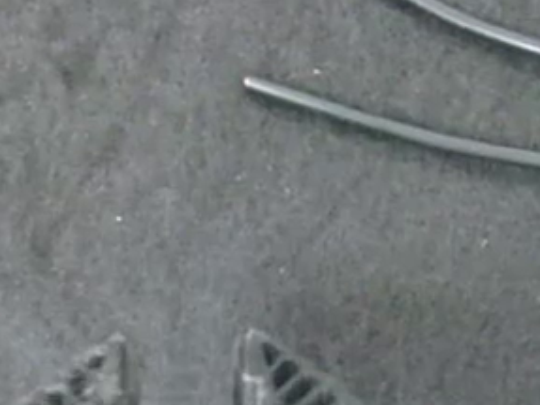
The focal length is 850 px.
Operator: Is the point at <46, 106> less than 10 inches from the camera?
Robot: Yep.
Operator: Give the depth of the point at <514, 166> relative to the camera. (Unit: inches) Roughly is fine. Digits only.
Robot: 6
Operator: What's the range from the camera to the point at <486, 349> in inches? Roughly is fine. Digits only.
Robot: 6
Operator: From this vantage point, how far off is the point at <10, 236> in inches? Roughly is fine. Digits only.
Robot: 6
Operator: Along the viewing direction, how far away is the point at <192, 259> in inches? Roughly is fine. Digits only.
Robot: 6
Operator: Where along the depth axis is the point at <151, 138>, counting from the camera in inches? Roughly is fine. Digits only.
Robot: 6
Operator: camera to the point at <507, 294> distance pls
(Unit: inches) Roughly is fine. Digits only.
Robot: 6
